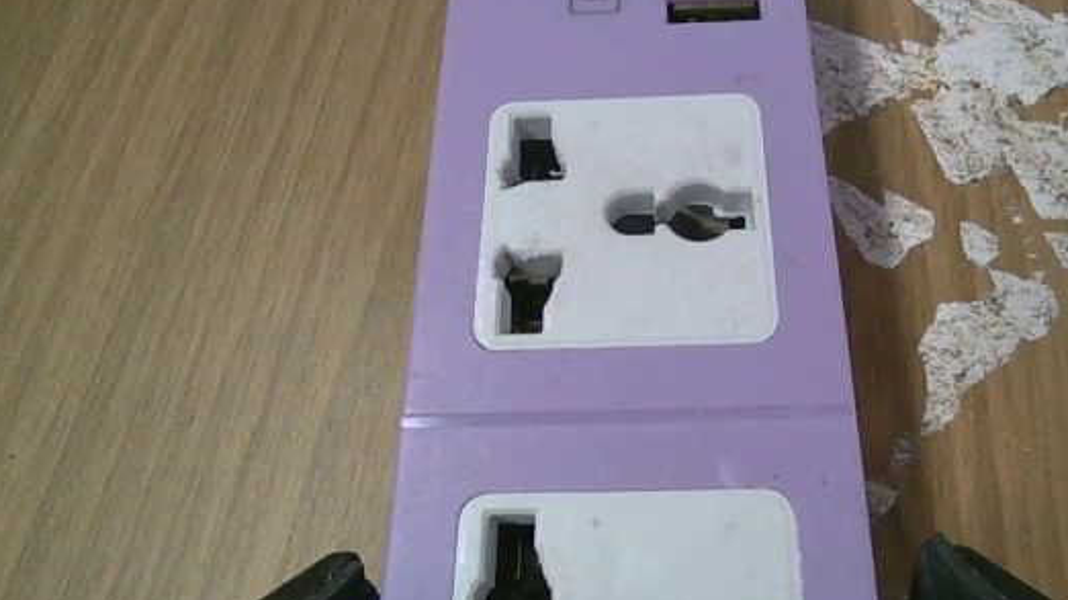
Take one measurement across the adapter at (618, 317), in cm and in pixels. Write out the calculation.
Physical size ≈ 4.8 cm
Endpoints: (414, 317), (843, 317)
Apparent size = 843 - 414 = 429 px
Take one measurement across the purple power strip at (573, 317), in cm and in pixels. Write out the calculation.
Physical size ≈ 4.8 cm
Endpoints: (414, 317), (843, 317)
Apparent size = 843 - 414 = 429 px
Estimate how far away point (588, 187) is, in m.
0.097
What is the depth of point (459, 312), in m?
0.091
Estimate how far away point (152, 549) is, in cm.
11.1
